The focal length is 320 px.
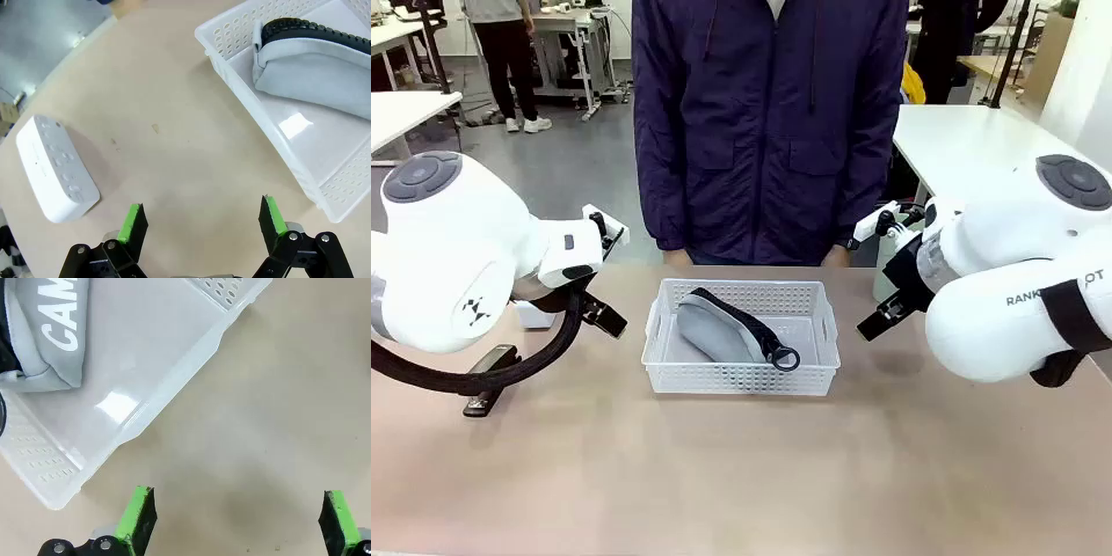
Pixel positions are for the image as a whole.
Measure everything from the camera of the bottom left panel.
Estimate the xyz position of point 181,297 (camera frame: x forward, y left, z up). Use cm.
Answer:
(26.4, 0.4, 10.4)

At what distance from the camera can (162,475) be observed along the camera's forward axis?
0.25m

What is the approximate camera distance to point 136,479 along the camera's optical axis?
0.825 ft

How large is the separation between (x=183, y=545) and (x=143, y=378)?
0.457ft

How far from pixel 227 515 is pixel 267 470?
48 mm

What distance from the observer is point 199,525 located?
0.24m

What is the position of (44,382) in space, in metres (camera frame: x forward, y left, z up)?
(0.225, 0.107, 0.025)

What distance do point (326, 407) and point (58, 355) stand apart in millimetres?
218

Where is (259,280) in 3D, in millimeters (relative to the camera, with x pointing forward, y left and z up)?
(200, -50, 94)

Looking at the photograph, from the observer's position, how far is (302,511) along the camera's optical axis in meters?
0.23

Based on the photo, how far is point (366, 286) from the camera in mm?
247

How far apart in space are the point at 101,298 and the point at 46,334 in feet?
0.23

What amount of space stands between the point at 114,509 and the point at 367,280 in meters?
0.31

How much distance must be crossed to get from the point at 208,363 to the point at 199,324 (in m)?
0.04

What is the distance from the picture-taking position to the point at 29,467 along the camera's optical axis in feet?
0.64

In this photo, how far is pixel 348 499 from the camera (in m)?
0.23

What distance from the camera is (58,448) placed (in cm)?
26.0

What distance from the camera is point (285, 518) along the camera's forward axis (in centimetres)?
23.3
